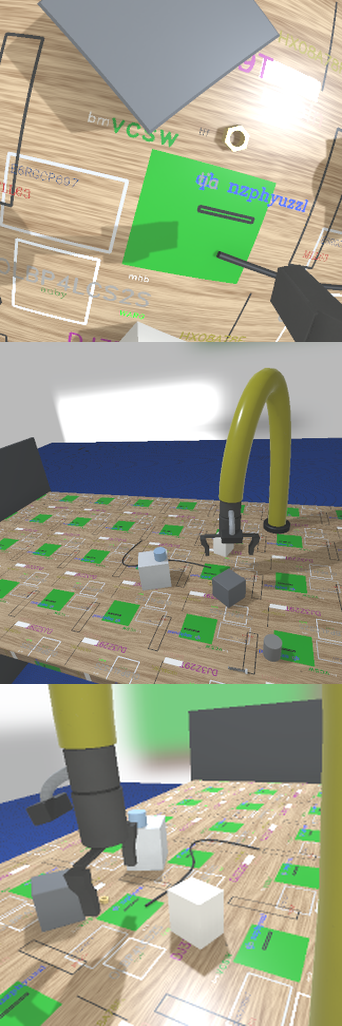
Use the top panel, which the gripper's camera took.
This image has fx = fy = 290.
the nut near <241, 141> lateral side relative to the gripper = right
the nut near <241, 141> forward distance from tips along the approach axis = 6 cm
